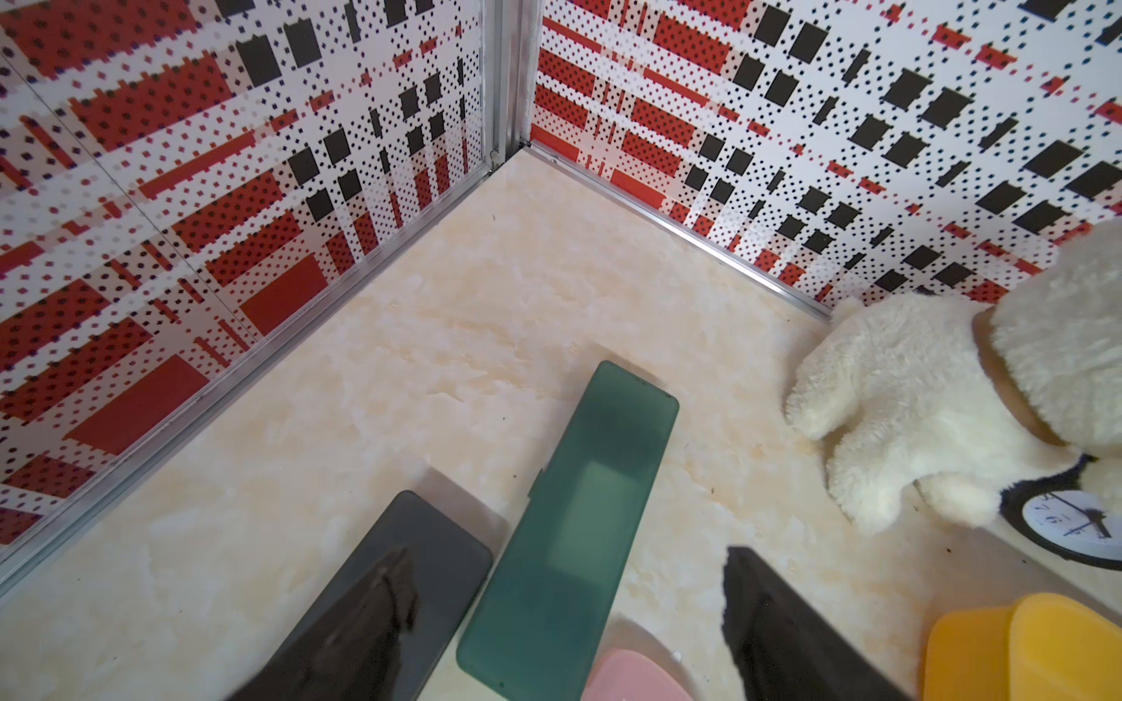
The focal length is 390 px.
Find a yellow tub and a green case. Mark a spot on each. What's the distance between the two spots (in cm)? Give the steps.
Yellow tub: pixel (983, 638), depth ≈ 22.6 cm
Green case: pixel (535, 629), depth ≈ 21.6 cm
Gap in the image plane ≈ 25.7 cm
Depth gap = 22.6 − 21.6 = 1.0 cm
Distance = √(gap in the image plane² + depth gap²) = √(25.7² + 1.0²) = 25.7 cm
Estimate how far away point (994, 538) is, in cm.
31.5
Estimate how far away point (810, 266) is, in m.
0.430
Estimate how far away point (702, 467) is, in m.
0.300
